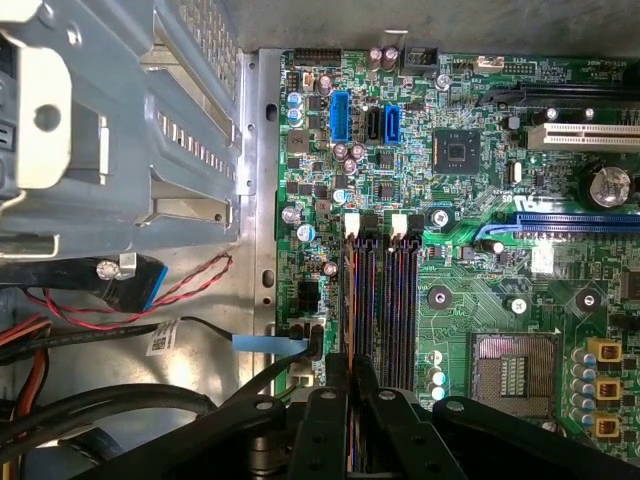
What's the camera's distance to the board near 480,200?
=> about 7.6 inches
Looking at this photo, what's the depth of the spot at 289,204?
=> about 7.6 inches
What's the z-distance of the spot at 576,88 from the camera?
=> about 7.2 inches
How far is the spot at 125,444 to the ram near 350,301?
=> about 5.6 inches
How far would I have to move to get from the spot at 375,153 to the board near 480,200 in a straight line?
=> about 2.2 inches
